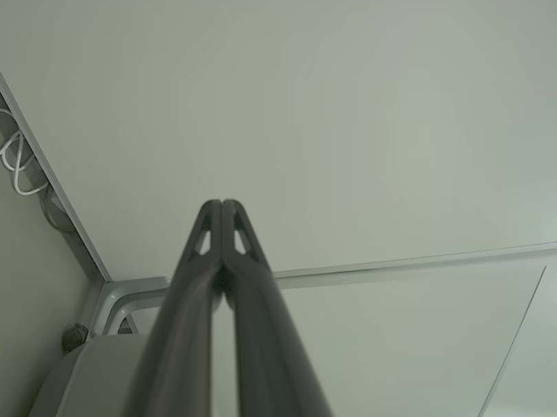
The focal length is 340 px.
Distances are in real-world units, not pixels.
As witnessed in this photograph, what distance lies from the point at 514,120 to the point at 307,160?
41.3 cm

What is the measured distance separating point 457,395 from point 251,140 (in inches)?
52.56

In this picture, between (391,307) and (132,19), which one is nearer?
(132,19)

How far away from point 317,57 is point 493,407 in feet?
5.056

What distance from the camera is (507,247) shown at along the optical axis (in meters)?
0.930

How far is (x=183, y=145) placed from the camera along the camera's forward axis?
2.189 ft

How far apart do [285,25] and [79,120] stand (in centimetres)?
43.1

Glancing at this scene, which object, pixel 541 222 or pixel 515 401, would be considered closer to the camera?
pixel 541 222

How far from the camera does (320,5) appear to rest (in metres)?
0.541

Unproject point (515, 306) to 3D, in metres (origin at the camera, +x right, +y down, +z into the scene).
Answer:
(0.675, 0.279, 1.062)

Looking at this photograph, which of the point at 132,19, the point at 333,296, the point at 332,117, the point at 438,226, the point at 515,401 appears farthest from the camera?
the point at 515,401

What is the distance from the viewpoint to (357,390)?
1337 mm

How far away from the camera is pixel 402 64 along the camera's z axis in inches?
24.42

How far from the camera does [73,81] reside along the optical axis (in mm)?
561

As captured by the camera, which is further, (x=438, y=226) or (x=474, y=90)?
(x=438, y=226)

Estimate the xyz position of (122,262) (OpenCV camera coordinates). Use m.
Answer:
(-0.416, 0.146, 0.862)

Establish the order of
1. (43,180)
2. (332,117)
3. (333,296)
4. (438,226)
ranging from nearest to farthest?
(332,117), (43,180), (438,226), (333,296)

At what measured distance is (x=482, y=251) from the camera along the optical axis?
0.928 m

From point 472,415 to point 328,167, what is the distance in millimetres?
1423

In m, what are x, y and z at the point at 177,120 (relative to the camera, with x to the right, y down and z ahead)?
(-0.199, -0.172, 0.633)

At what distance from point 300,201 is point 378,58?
1.090ft

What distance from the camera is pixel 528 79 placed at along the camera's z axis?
66.3cm

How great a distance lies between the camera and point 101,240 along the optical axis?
31.72 inches
